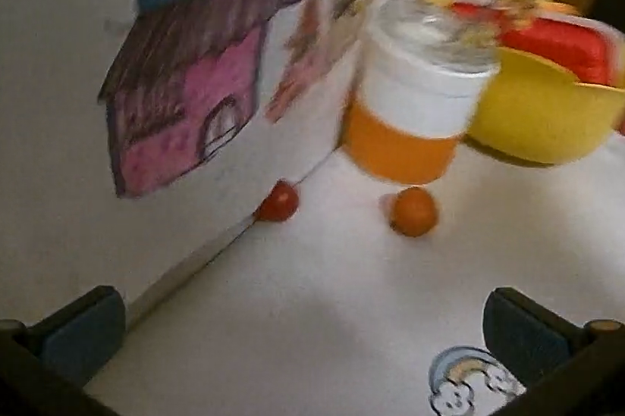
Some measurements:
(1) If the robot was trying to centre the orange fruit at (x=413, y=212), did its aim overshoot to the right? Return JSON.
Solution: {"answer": "no"}
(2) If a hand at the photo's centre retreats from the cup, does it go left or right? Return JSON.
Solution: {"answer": "left"}
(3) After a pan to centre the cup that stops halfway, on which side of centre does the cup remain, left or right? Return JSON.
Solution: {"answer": "right"}
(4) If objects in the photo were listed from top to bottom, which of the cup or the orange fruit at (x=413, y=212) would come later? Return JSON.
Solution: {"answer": "the orange fruit"}
